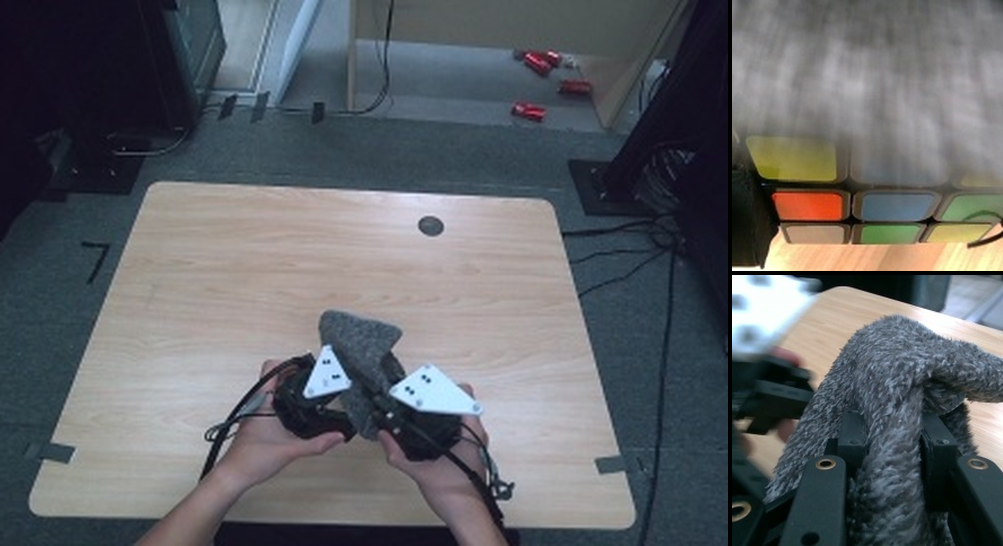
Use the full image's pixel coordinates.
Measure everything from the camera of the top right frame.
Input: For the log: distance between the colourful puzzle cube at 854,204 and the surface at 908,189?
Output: Somewhere around 1.5 cm.
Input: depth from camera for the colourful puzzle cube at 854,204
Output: Roughly 9.0 cm from the viewpoint.
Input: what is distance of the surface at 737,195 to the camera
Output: I'd estimate 7.7 cm.
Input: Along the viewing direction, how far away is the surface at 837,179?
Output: Close to 8.3 cm.
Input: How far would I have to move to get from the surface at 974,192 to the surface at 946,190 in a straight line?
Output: About 0.7 cm apart.
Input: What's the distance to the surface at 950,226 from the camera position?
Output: Maybe 10.0 cm.
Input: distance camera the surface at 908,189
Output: The camera is 8.6 cm from the surface at 908,189.
